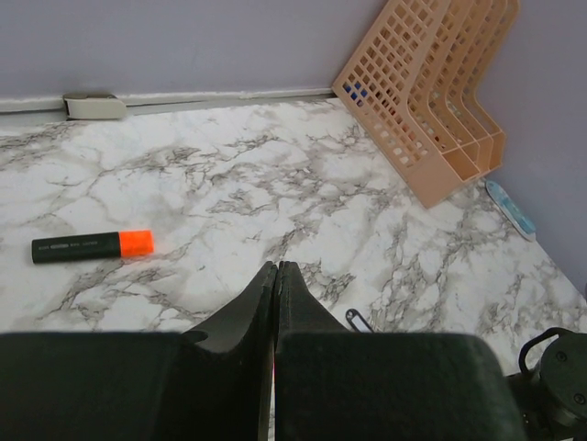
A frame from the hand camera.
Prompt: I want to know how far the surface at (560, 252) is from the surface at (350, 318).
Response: About 64.6 cm

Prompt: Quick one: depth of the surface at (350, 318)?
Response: About 46.1 cm

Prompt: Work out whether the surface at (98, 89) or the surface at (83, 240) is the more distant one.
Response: The surface at (98, 89)

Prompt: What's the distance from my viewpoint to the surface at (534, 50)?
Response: About 75.2 cm

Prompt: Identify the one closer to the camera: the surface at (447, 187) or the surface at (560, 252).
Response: The surface at (447, 187)

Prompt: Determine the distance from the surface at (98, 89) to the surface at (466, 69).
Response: About 73.1 cm

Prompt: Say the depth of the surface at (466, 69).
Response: About 78.8 cm

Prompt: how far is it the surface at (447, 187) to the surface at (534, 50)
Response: About 40.4 cm

